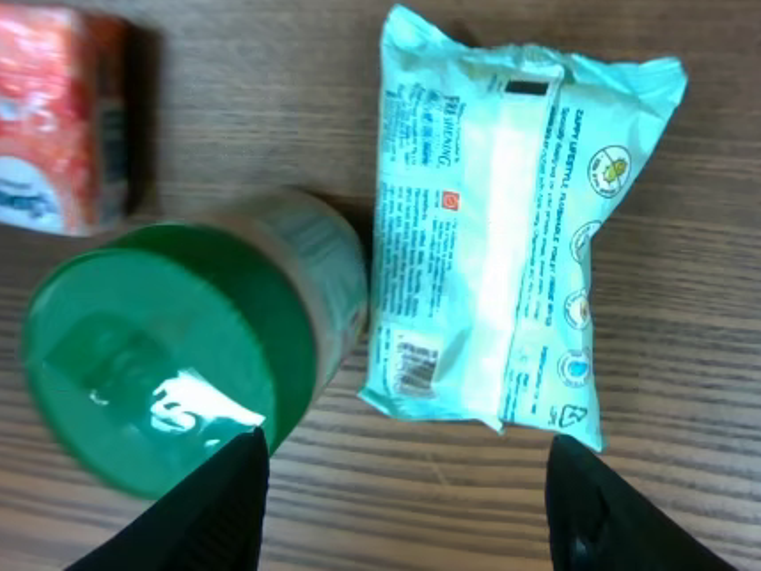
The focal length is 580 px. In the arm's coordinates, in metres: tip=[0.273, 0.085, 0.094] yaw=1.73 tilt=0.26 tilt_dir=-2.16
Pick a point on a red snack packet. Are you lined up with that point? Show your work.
Red snack packet: pixel (31, 57)
Going straight down, the gripper lands at: (458, 304)
Offset right in the picture ≈ -0.136 m
Offset up in the picture ≈ 0.072 m
Picture right, in the arm's axes = (cos(yaw), sin(yaw)) = (cos(1.73), sin(1.73)) = (-0.159, 0.987)
Picture up, in the arm's axes = (-sin(yaw), cos(yaw)) = (-0.987, -0.159)
Move = offset right * picture right + offset up * picture up = -0.136 * (-0.159, 0.987) + 0.072 * (-0.987, -0.159) = (-0.049, -0.146) m
Goal = tip + move = (0.273, 0.085) + (-0.049, -0.146) = (0.224, -0.061) m
Distance to move = sqrt((-0.049)^2 + (-0.146)^2) = 0.154 m
Lined up (within 0.02 m)? 0.154 >= 0.02, so no
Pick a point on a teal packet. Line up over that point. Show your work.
Teal packet: pixel (524, 125)
Going straight down, the gripper lands at: (458, 304)
Offset right in the picture ≈ 0.015 m
Offset up in the picture ≈ 0.052 m
Picture right, in the arm's axes = (cos(yaw), sin(yaw)) = (cos(1.73), sin(1.73)) = (-0.159, 0.987)
Picture up, in the arm's axes = (-sin(yaw), cos(yaw)) = (-0.987, -0.159)
Move = offset right * picture right + offset up * picture up = 0.015 * (-0.159, 0.987) + 0.052 * (-0.987, -0.159) = (-0.054, 0.007) m
Goal = tip + move = (0.273, 0.085) + (-0.054, 0.007) = (0.219, 0.092) m
Distance to move = sqrt((-0.054)^2 + 0.007^2) = 0.054 m
Lined up before moving (within 0.02 m)? 0.054 >= 0.02, so no
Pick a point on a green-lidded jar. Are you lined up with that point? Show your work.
Green-lidded jar: pixel (196, 321)
Going straight down, the gripper lands at: (458, 304)
Offset right in the picture ≈ -0.051 m
Offset up in the picture ≈ 0.011 m (measured parallel to the ground, though from here the point appears below the landing spot)
Picture right, in the arm's axes = (cos(yaw), sin(yaw)) = (cos(1.73), sin(1.73)) = (-0.159, 0.987)
Picture up, in the arm's axes = (-sin(yaw), cos(yaw)) = (-0.987, -0.159)
Move = offset right * picture right + offset up * picture up = -0.051 * (-0.159, 0.987) + 0.011 * (-0.987, -0.159) = (-0.003, -0.052) m
Goal = tip + move = (0.273, 0.085) + (-0.003, -0.052) = (0.270, 0.033) m
Distance to move = sqrt((-0.003)^2 + (-0.052)^2) = 0.052 m
Lined up (within 0.02 m)? 0.052 >= 0.02, so no
